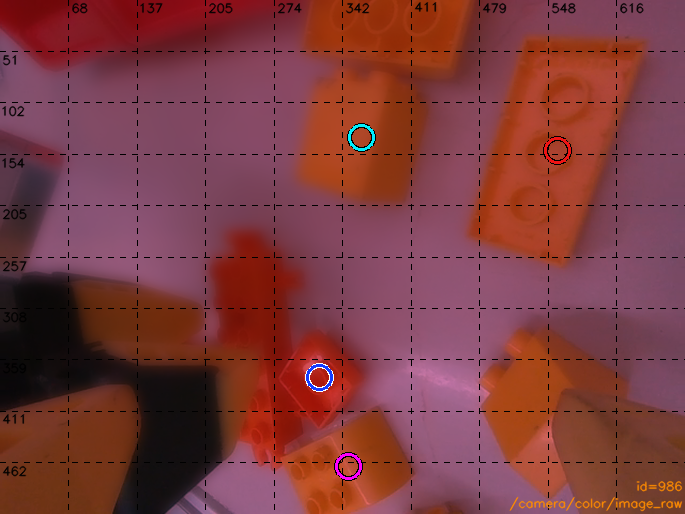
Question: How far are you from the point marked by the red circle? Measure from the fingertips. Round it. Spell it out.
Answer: Four inches.

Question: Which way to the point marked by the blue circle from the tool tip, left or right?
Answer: Left.

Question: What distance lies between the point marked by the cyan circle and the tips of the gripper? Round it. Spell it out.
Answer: Three inches.

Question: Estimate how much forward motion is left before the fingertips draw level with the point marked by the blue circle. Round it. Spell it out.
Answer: Three inches.

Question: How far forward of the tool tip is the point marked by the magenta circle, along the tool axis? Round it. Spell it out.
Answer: Two inches.

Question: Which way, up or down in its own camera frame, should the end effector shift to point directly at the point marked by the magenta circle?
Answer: Down.

